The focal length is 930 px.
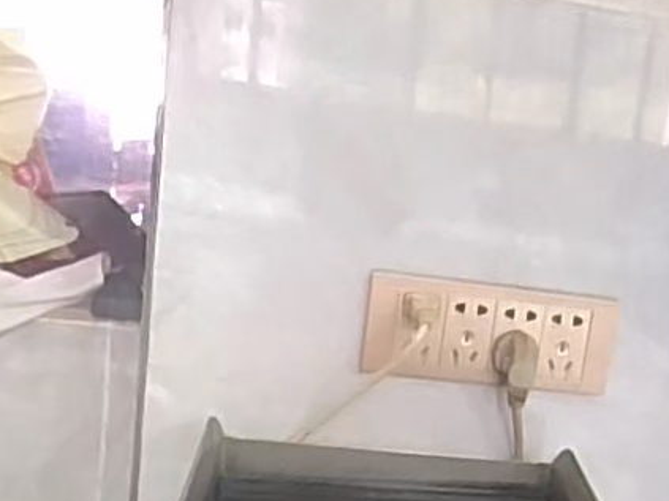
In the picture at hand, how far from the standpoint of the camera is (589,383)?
2.307 feet

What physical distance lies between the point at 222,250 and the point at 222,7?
16.7 centimetres

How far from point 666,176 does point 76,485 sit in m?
0.550

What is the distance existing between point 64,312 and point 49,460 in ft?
0.427

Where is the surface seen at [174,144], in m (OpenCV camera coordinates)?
(-0.107, -0.071, 0.677)

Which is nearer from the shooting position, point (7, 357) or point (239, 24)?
point (239, 24)

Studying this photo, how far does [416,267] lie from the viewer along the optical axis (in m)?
0.706

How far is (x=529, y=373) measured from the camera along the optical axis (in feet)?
2.191

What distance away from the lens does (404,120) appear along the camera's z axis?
2.267ft

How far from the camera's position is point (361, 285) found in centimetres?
70.5

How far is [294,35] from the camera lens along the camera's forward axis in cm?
67.7

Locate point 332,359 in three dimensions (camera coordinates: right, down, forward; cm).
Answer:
(0.0, 8.3, 70.8)

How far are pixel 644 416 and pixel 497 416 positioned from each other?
0.121 meters

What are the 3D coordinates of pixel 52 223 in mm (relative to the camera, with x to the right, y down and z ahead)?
(-230, -20, 826)

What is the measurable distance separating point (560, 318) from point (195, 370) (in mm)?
273

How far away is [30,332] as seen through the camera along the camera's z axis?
0.789 meters

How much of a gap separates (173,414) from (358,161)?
22.9cm

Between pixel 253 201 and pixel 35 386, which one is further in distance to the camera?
pixel 35 386

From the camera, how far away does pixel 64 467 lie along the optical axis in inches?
31.90

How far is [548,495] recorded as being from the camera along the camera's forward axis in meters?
0.678
